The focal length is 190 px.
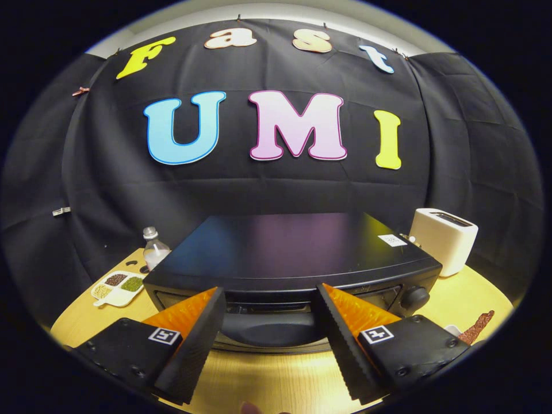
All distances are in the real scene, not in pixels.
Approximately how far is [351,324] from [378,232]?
0.199 m

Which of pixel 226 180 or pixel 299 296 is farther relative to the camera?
pixel 226 180

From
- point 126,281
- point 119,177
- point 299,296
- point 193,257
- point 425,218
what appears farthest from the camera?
point 119,177

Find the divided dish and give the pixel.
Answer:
(118, 287)

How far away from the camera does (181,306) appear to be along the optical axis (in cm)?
9.7

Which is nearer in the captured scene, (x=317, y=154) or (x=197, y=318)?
(x=197, y=318)

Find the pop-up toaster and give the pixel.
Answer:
(443,238)

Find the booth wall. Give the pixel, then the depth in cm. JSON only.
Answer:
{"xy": [271, 190], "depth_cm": 65.0}

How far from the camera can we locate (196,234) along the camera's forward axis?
25.8 cm

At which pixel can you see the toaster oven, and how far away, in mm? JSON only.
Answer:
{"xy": [294, 253], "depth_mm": 201}

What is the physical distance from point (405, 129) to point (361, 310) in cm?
96.2

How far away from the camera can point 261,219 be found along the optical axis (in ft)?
1.045

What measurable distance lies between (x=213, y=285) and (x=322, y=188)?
0.591 metres

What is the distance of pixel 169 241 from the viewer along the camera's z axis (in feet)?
2.067

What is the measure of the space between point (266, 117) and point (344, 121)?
301 millimetres

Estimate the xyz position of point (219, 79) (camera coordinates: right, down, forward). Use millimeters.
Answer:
(-202, -548, 520)

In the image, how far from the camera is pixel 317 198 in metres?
0.676

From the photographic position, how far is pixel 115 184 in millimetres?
528

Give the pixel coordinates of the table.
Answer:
(271, 379)

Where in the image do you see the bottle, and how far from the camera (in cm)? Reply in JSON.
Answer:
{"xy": [154, 248], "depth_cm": 30.0}

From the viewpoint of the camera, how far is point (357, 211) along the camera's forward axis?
0.710m

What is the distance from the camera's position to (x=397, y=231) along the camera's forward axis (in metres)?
0.780

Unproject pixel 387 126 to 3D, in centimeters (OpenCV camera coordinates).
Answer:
(49.4, -41.3, 65.6)
